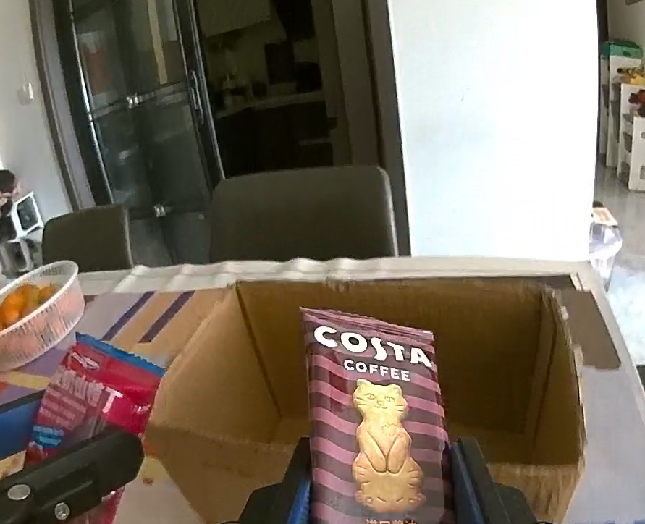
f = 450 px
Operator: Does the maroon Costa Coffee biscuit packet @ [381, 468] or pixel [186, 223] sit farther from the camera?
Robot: Pixel [186, 223].
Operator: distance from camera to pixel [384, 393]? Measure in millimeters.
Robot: 116 millimeters.
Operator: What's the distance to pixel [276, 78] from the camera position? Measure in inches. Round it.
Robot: 139 inches.
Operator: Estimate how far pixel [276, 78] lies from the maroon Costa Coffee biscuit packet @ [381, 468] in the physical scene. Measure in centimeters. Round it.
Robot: 381 centimeters.
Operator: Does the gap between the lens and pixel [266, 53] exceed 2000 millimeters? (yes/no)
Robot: Yes.
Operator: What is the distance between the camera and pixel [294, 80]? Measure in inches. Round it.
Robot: 137 inches.
